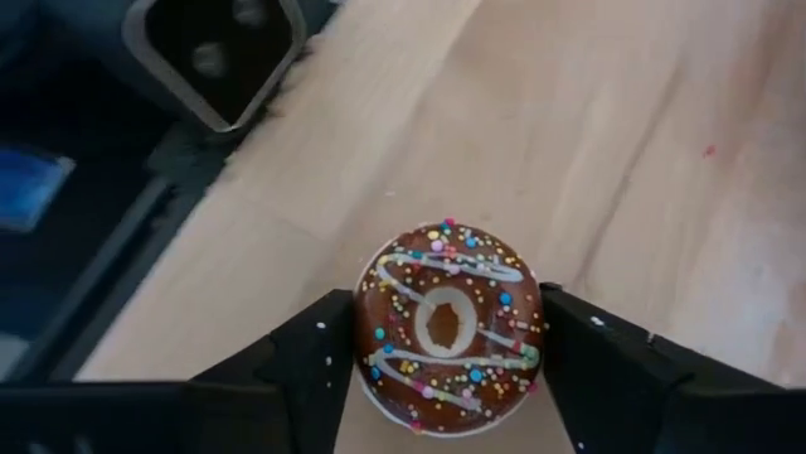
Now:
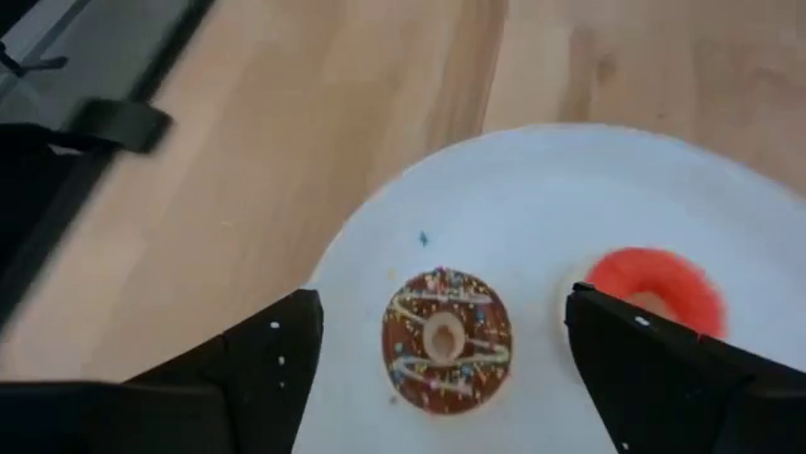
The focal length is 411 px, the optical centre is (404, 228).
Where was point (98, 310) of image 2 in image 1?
out of view
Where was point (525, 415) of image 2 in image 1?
out of view
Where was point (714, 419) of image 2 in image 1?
on the gripper
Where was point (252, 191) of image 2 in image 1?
out of view
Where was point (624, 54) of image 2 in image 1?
out of view
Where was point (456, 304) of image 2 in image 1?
moved
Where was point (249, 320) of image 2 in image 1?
on the gripper
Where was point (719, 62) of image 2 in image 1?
out of view
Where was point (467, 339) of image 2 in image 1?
moved
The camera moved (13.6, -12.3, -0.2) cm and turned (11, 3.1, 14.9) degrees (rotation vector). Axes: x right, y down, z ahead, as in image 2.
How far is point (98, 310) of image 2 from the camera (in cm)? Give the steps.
Same point in image 1: out of view, so can't triangulate
Depth ≈ 17.2 cm
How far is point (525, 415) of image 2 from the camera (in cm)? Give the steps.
Same point in image 1: out of view, so can't triangulate
Depth ≈ 13.1 cm
